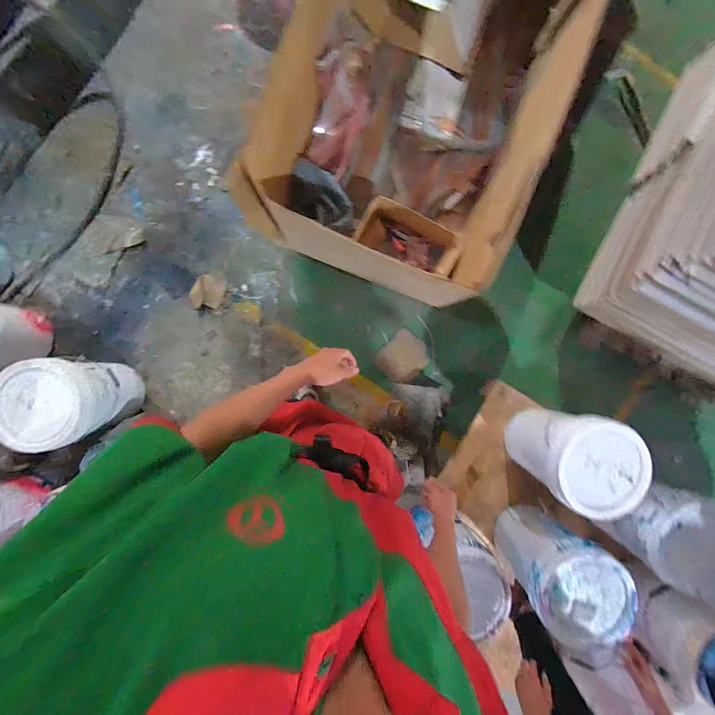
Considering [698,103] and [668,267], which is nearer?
[668,267]

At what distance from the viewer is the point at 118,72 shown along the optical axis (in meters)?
1.392

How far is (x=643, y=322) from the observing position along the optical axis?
1.313 metres

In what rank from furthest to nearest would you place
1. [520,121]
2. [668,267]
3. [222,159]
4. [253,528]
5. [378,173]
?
[222,159] → [378,173] → [520,121] → [668,267] → [253,528]

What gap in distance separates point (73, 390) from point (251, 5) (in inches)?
70.22

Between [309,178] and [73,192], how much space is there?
1.109 meters

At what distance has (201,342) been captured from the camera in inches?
57.49

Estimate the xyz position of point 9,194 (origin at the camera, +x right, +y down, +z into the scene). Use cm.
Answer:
(-157.0, -73.3, 137.1)

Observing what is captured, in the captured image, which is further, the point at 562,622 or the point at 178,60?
the point at 178,60

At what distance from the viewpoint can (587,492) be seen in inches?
40.59

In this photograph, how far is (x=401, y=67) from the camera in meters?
1.332

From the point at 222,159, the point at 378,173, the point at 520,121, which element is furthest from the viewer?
the point at 222,159

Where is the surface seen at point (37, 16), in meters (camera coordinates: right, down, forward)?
(-1.303, -1.390, 1.238)

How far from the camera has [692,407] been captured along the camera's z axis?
1.799m

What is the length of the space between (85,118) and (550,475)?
245.0cm

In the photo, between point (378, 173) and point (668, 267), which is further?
point (378, 173)

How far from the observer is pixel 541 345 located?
1781 mm

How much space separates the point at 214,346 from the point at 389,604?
1.444m

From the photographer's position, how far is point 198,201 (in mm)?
1445

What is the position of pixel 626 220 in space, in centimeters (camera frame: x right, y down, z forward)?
(108.4, -55.1, 122.4)

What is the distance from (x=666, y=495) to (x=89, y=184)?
2.690 meters

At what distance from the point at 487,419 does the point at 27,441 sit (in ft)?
5.572

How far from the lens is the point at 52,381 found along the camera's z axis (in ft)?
3.356
